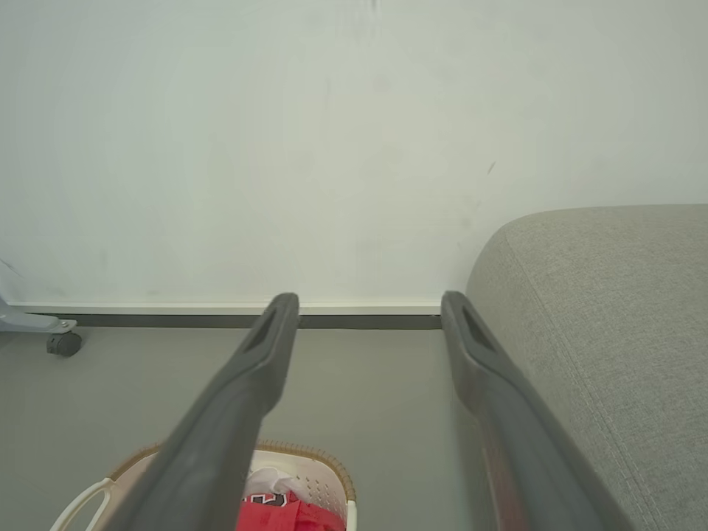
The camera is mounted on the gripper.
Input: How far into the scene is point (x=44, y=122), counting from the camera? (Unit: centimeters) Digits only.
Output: 67.7
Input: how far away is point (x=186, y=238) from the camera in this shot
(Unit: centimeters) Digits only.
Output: 75.0
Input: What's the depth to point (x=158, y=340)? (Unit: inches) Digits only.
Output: 33.1
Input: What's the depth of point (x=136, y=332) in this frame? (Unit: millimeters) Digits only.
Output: 871
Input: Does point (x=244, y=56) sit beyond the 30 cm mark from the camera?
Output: yes
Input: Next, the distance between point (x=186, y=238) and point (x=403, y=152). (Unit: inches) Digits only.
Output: 18.1
